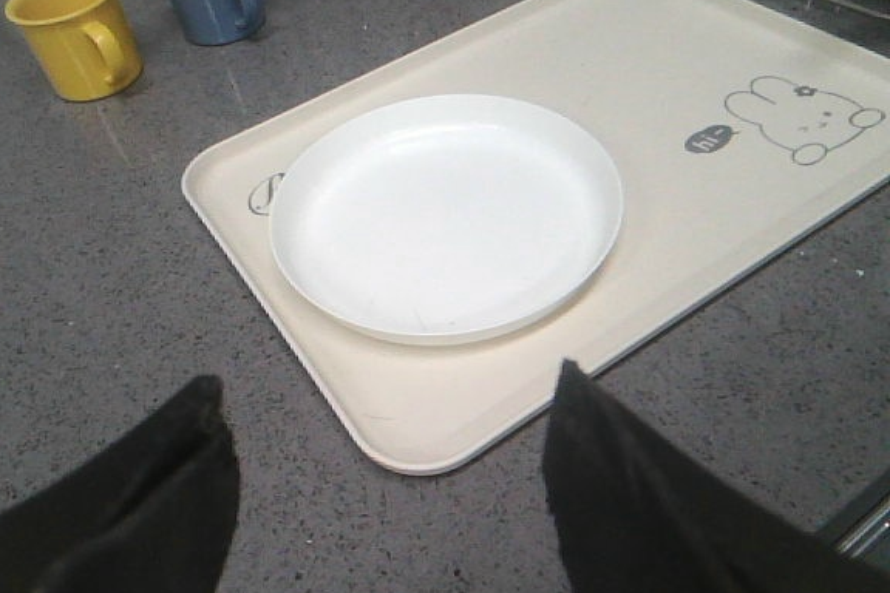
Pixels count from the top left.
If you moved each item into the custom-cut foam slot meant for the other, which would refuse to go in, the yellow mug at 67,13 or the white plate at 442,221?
the white plate
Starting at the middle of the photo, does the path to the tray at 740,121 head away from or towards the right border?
towards
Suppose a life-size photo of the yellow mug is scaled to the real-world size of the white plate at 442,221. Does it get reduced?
no
